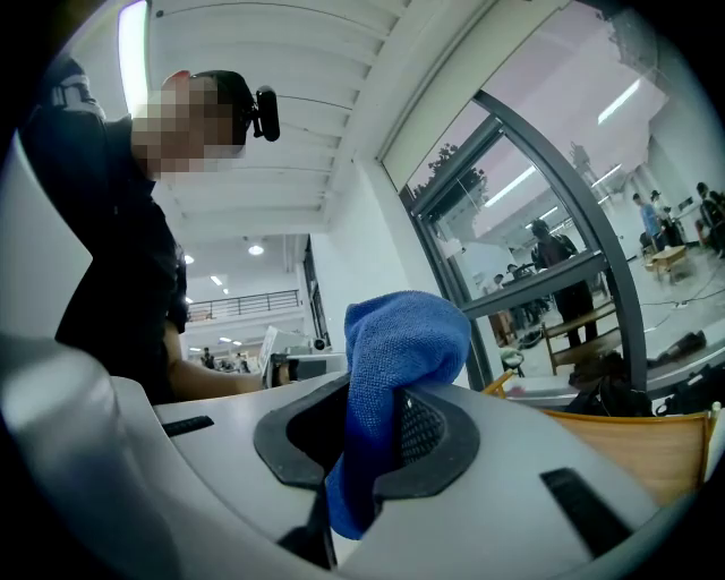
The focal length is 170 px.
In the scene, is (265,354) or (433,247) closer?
(265,354)

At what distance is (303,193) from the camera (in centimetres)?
187.8

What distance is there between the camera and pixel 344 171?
154.3cm

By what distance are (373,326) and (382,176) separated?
62.74 inches

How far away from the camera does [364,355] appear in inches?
3.31

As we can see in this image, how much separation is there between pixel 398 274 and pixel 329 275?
158.8cm

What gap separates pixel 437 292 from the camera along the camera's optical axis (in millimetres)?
1073

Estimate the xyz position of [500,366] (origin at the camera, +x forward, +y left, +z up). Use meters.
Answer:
(1.115, -1.054, -0.626)

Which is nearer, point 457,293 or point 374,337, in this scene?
point 374,337

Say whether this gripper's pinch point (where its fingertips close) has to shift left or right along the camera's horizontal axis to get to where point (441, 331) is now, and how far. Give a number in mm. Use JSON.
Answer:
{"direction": "right", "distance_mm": 45}

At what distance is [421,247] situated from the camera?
116.8 cm

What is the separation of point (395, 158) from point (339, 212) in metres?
0.871

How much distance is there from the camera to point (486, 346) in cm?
108.1

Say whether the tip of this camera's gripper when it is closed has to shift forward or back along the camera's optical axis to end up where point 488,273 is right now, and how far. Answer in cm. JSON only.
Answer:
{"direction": "forward", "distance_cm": 76.2}

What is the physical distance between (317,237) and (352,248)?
1460 mm

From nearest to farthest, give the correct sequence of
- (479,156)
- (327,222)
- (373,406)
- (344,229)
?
(373,406) → (479,156) → (344,229) → (327,222)

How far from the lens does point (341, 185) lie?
1.677m

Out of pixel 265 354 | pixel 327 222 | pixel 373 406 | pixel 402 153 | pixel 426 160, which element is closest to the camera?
pixel 373 406

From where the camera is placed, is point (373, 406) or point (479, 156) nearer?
point (373, 406)

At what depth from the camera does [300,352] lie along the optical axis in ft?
0.733

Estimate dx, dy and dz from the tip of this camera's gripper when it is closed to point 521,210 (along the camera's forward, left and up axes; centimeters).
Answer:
(54.1, -77.5, 45.2)

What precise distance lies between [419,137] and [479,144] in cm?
47.5

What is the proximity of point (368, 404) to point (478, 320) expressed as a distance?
4.397 ft

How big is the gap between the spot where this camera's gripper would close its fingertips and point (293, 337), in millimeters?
172

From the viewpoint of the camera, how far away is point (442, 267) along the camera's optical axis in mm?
1100

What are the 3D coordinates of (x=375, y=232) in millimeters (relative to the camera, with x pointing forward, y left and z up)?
(1252, -46, 425)

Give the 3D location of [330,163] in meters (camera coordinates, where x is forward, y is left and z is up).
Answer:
(1.597, 0.428, 1.369)
